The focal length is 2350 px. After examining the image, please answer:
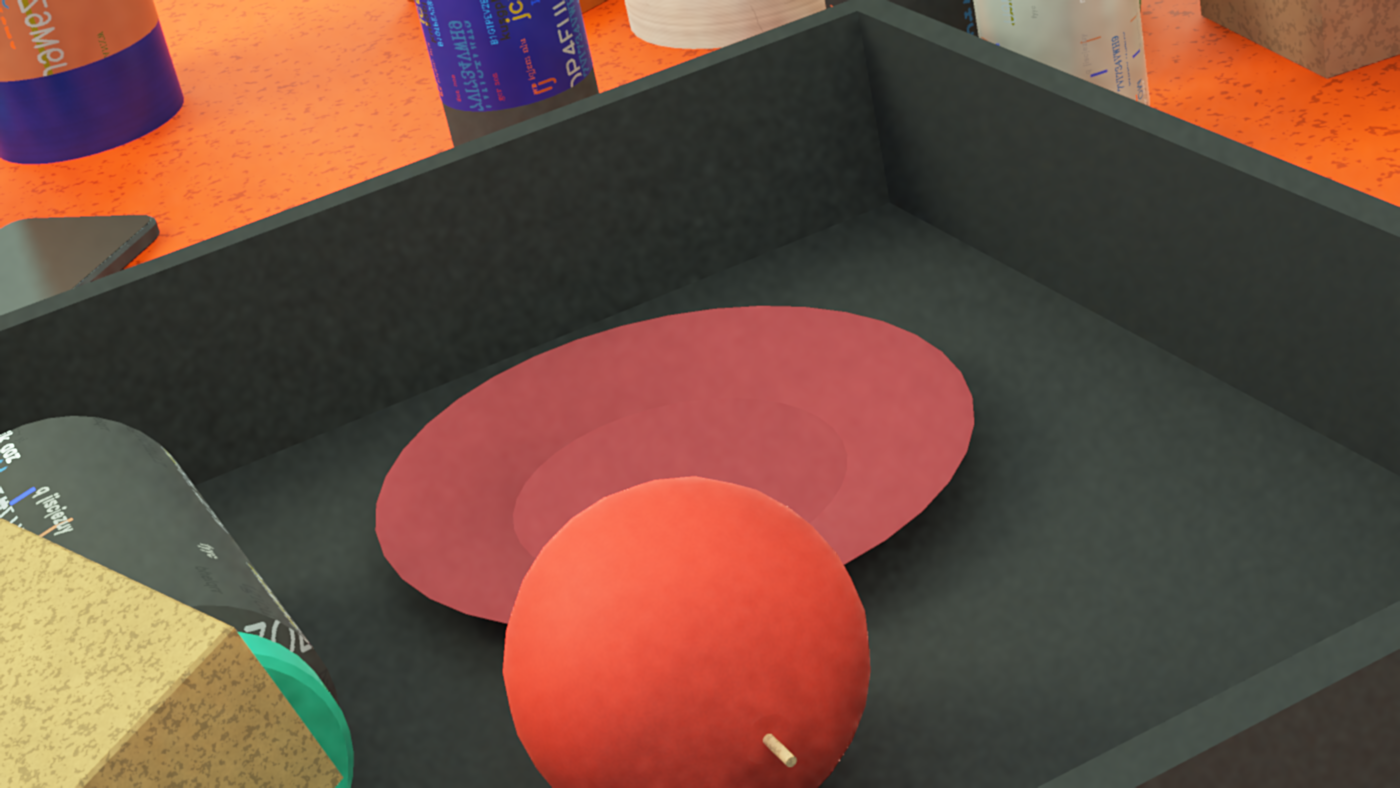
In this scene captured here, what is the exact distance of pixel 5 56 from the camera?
1019 millimetres

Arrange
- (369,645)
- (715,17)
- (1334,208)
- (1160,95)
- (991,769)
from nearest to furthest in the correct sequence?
(991,769), (1334,208), (369,645), (1160,95), (715,17)

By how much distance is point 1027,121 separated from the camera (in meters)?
0.720

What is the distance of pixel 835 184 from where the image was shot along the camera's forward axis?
0.815 metres

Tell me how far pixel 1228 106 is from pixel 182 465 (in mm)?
392

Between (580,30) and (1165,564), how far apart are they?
1.228ft

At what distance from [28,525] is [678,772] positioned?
7.40 inches

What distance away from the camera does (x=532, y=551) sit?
66.1 centimetres

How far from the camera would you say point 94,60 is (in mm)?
1026

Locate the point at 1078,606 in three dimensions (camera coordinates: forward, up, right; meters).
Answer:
(0.594, -0.054, 0.096)

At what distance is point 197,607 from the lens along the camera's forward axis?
0.534 meters

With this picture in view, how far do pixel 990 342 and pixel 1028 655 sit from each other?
165 millimetres

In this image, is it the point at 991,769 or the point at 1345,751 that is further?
the point at 991,769

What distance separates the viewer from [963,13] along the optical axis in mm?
858

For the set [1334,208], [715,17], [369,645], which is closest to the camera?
[1334,208]

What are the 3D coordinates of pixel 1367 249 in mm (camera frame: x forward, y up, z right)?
(593, 36, 168)

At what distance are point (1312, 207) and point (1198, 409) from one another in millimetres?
81

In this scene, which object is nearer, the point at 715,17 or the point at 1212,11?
the point at 1212,11

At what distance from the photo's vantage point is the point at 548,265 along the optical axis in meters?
0.774

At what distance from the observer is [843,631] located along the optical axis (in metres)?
0.513

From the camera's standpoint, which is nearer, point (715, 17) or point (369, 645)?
point (369, 645)

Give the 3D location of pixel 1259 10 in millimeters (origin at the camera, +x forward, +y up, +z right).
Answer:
(885, 144, 211)

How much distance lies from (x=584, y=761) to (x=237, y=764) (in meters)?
0.086
